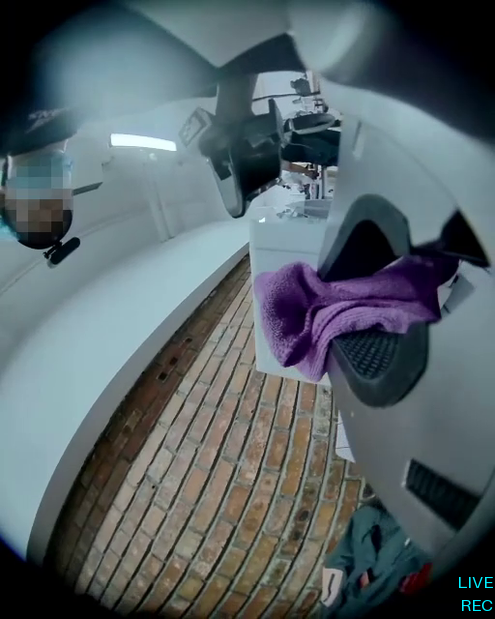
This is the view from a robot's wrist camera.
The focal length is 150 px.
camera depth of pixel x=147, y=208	173 cm
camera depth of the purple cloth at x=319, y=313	9 cm
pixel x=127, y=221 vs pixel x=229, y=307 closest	pixel x=229, y=307
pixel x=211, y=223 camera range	273 cm
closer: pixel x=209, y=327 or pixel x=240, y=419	pixel x=240, y=419
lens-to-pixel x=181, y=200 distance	225 cm
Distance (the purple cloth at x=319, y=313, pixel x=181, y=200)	320 cm
